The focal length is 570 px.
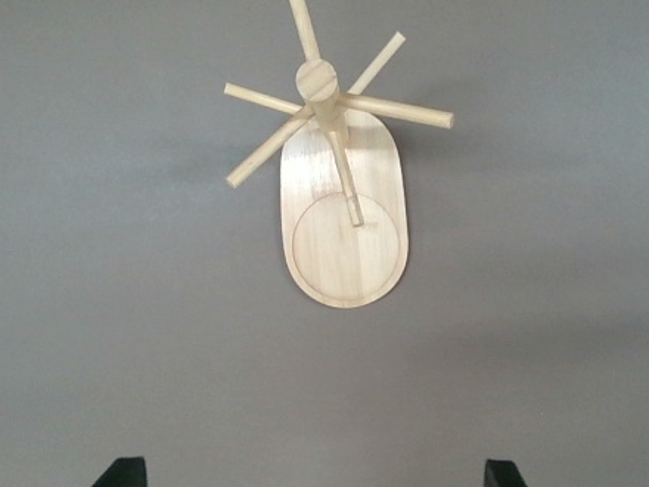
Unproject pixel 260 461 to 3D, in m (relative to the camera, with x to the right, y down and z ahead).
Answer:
(-0.076, 0.259, 0.669)

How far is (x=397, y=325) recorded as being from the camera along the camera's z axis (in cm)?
64.6

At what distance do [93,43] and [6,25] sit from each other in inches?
3.85

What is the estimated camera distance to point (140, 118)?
651 millimetres

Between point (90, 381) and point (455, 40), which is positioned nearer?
point (455, 40)

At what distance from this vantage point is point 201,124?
2.123ft

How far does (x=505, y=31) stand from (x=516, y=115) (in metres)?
0.09

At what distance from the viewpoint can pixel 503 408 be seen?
64.4 centimetres

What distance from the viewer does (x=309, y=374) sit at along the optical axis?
0.66 metres

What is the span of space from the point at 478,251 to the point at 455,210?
0.176 ft

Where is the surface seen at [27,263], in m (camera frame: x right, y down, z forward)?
(-0.341, 0.024, 0.671)

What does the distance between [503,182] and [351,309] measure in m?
0.22

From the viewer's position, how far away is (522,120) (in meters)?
0.62

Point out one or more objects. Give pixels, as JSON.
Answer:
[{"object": "rack", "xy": [344, 213]}]

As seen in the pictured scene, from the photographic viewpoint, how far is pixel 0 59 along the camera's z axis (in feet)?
2.16

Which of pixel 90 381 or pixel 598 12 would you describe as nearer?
pixel 598 12

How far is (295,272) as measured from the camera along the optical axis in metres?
0.64
